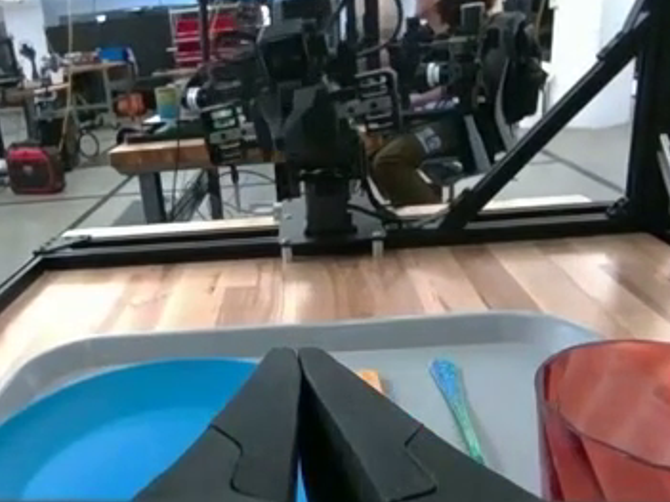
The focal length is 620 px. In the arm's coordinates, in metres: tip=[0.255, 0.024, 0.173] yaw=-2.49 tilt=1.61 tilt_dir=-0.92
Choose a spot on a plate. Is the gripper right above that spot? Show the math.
Plate: pixel (81, 449)
Spot straight below the gripper: below the picture
Error right in the picture ≈ -0.144 m
Error up in the picture ≈ 0.266 m
Picture right, in the arm's axes = (cos(yaw), sin(yaw)) = (cos(-2.49), sin(-2.49)) = (-0.795, -0.606)
Picture up, in the arm's axes = (-sin(yaw), cos(yaw)) = (0.606, -0.795)
Move = error right * picture right + error up * picture up = -0.144 * (-0.795, -0.606) + 0.266 * (0.606, -0.795) = (0.276, -0.124) m
Target = tip + move = (0.255, 0.024) + (0.276, -0.124) = (0.531, -0.100) m
Distance to move = sqrt(0.276^2 + (-0.124)^2) = 0.303 m
Lined up (within 0.02 m)? 0.303 >= 0.02, so no
